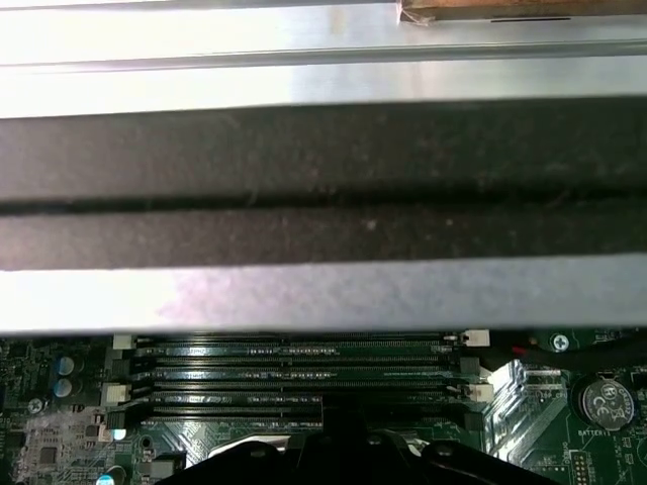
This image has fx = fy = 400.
[INFO] the surface at (378, 42) or the surface at (506, 373) in front: The surface at (506, 373)
[INFO] Euclidean the surface at (22, 33)–the surface at (618, 469): 38 centimeters
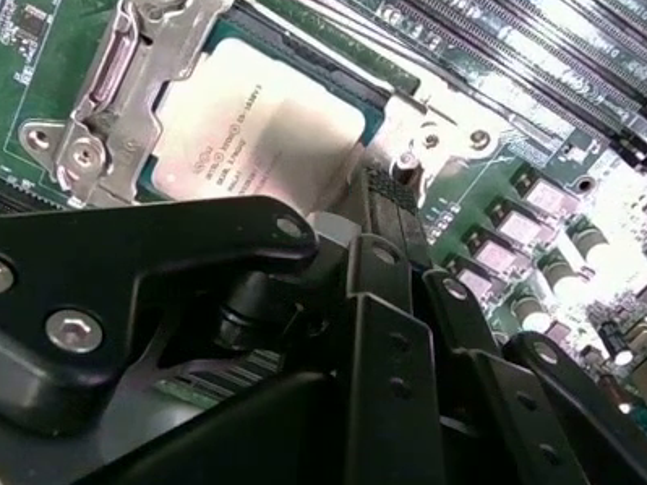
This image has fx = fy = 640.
[INFO] the surface at (422, 18) or the surface at (34, 398) in front: The surface at (34, 398)
[INFO] Euclidean the surface at (422, 18)–the surface at (560, 213): 6 centimeters
